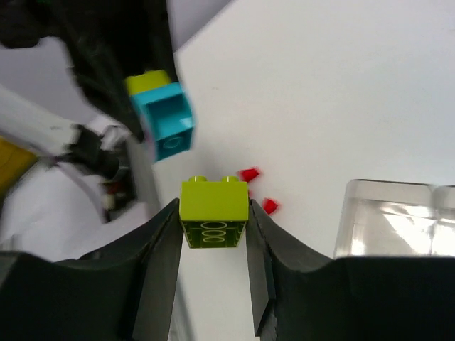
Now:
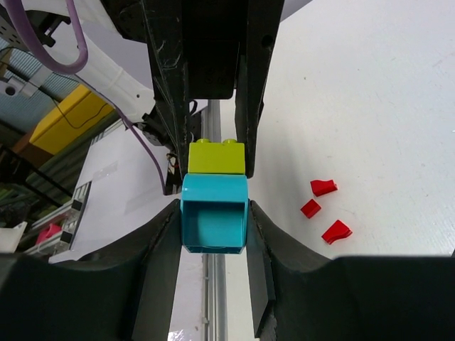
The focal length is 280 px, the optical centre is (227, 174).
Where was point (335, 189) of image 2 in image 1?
[259, 174]
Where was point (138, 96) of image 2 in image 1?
[53, 128]
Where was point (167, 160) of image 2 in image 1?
[100, 189]
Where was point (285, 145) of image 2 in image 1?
[210, 148]
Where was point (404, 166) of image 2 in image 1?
[307, 142]
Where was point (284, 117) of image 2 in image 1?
[204, 125]
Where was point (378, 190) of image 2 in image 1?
[293, 166]
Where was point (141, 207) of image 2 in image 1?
[80, 243]
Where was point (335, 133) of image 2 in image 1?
[250, 129]
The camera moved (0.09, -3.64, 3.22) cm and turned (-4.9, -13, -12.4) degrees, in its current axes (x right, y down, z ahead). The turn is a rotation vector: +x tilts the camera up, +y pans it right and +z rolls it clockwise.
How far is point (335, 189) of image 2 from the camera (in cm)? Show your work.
In image 1: (259, 174)
Lens distortion: small
Without the rotation = (259, 174) rotated by (4.9, 13, 12.4) degrees = (328, 164)
Disparity in y = 164 − 189 = -25 px
Pixels from centre = 164 − 174 = -10 px
Depth = (focal length × move down − pixels from centre × move ahead) / disparity = (280 × (-3.64) − (-10) × 3.22) / (-25) = (-1019.2 − (-32.2)) / (-25) = -987 / (-25) = 39.5 cm
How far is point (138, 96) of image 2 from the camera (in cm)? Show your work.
In image 1: (53, 128)
Lens distortion: small
Without the rotation = (53, 128) rotated by (4.9, 13, 12.4) degrees = (143, 82)
Disparity in y = 82 − 96 = -14 px
Pixels from centre = 82 − 174 = -92 px
Depth = (focal length × move down − pixels from centre × move ahead) / disparity = (280 × (-3.64) − (-92) × 3.22) / (-14) = (-1019.2 − (-296.24)) / (-14) = -722.96 / (-14) = 51.6 cm
